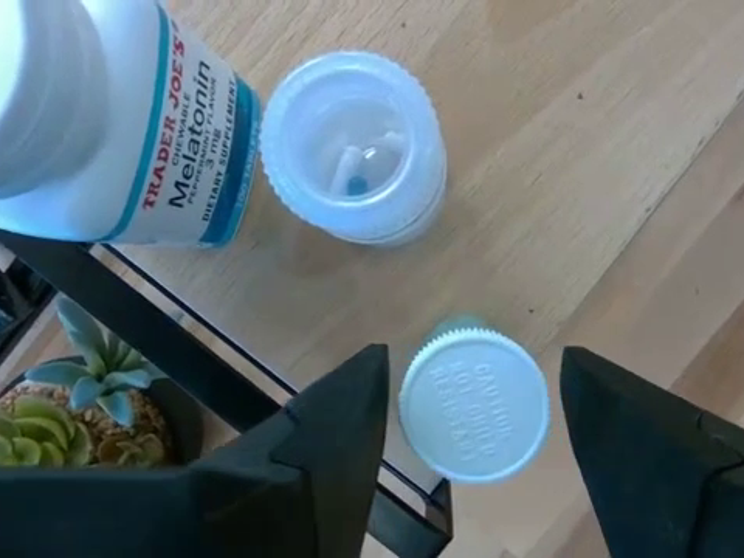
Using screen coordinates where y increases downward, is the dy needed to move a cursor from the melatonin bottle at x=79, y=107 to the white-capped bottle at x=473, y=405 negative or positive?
positive
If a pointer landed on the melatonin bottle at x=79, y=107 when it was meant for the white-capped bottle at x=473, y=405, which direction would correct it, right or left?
right
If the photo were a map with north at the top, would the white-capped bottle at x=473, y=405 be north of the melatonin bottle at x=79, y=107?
no
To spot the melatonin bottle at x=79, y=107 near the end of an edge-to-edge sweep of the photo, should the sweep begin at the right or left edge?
right
